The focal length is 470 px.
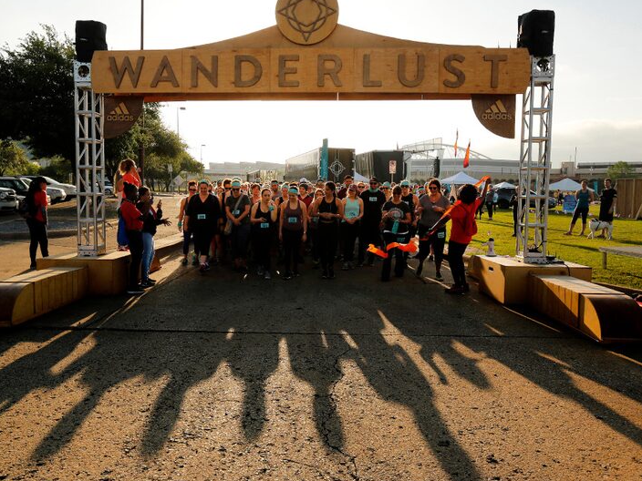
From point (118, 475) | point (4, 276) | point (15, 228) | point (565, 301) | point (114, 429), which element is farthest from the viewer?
point (15, 228)

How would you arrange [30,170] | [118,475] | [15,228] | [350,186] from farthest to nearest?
[30,170] → [15,228] → [350,186] → [118,475]

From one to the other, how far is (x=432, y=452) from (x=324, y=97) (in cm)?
672

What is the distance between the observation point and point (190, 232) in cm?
1013

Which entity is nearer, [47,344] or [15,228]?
[47,344]

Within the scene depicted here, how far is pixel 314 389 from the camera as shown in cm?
419

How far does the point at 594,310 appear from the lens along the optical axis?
5586mm

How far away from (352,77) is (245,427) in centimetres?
625

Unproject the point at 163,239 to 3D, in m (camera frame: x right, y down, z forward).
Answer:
(-4.95, -0.04, 14.64)

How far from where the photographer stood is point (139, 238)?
7.63 metres

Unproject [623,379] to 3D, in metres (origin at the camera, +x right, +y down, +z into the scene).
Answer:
(2.85, 1.31, 4.57)

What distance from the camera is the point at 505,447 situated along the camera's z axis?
10.8 ft

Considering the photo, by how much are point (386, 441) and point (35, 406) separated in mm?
2776

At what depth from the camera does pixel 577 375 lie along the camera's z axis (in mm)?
4646

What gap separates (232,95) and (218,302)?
12.3ft

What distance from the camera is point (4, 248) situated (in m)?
12.0

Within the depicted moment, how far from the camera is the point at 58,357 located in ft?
15.8

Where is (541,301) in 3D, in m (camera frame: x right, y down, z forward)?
(3.19, 0.89, 6.99)

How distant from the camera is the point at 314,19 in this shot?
8.01 m

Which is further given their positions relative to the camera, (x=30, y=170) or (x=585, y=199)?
(x=30, y=170)

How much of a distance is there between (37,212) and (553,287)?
8965 mm

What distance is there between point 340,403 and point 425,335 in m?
2.28

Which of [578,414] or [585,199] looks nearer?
[578,414]
